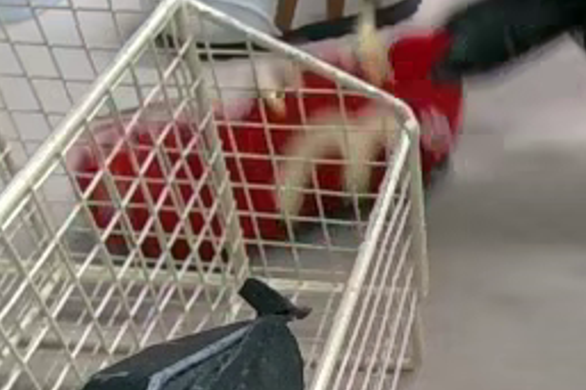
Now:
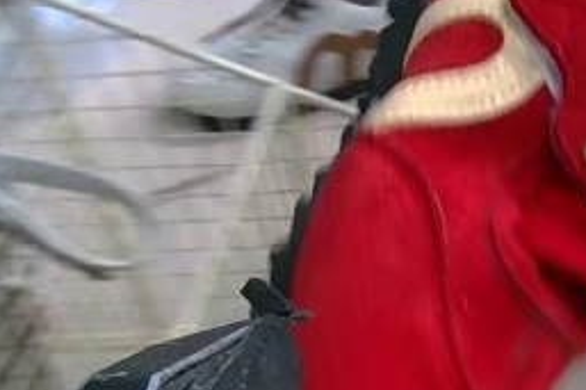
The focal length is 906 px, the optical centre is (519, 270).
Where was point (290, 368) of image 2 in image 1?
on the gripper
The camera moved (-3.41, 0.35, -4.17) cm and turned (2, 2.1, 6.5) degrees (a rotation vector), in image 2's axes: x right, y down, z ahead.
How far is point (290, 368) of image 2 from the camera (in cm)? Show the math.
Same point in image 1: it moves with the camera, so can't triangulate
Depth by eye ≈ 9.7 cm
